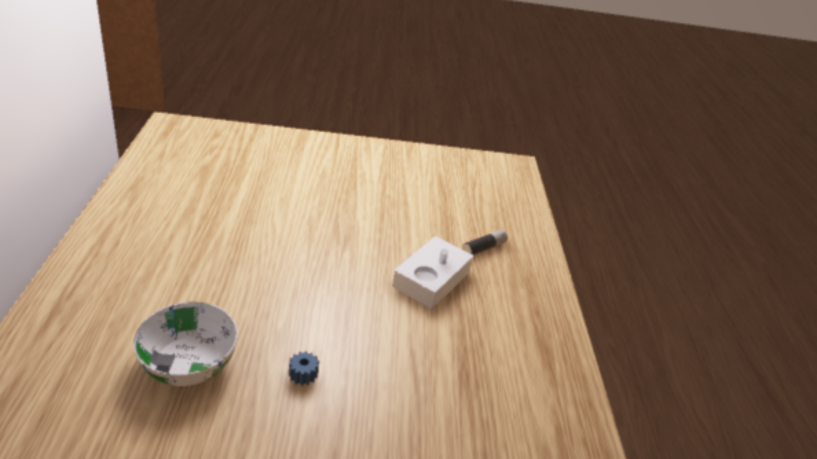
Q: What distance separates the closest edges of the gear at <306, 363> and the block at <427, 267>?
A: 150 millimetres
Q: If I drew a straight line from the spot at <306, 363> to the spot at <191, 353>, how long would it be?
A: 114 millimetres
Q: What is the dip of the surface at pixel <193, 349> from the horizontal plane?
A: 0°
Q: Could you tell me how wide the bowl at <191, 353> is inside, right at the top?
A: 92 millimetres
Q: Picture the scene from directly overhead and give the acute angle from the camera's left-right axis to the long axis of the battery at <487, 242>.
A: 36°
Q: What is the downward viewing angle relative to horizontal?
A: 36°
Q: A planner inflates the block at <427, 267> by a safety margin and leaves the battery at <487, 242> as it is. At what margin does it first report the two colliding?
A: 22 millimetres
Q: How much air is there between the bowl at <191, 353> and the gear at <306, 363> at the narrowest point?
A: 53 millimetres
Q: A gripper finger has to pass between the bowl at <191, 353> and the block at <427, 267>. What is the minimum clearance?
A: 195 millimetres
